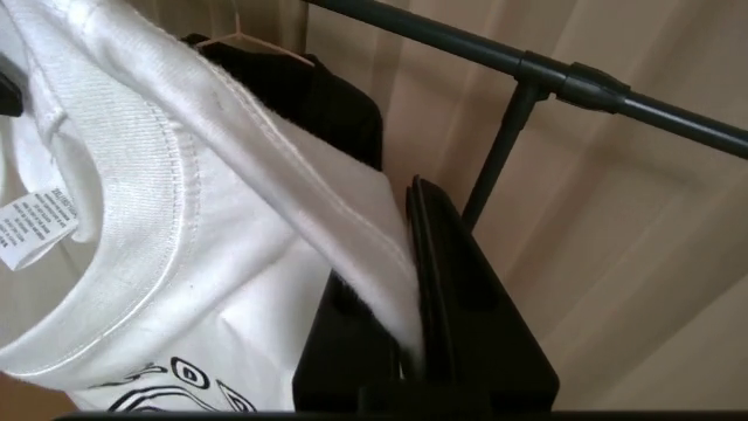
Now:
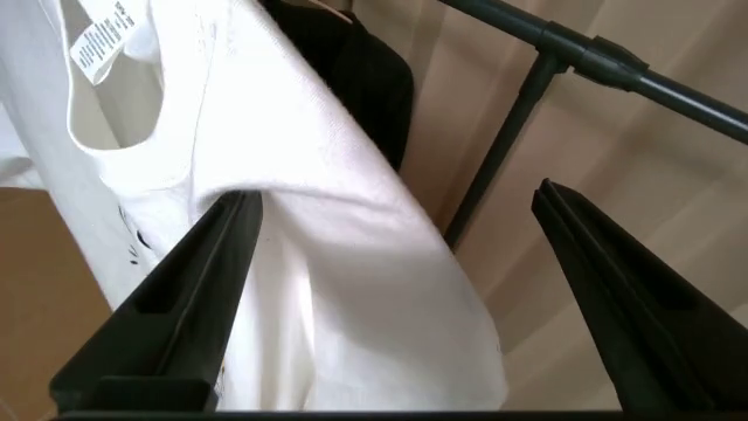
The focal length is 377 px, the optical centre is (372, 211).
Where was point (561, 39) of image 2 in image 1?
[540, 67]
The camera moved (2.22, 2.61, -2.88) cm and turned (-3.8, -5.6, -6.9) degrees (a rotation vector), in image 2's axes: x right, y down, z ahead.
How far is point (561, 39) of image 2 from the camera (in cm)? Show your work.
Same point in image 1: (540, 67)
Lens distortion: small
Corrected for the turn = (540, 67) rotated by (3.8, 5.6, 6.9) degrees = (611, 54)
Shift in x = 611 - 561 = 50 px
Pixels from centre = 611 - 372 = 239 px
Depth = (focal length × move right - pixels from centre × move ahead) / shift = (377 × 2.22 - 239 × (-2.88)) / 50 = (836.94 - (-688.32)) / 50 = 1525.26 / 50 = 30.5 cm
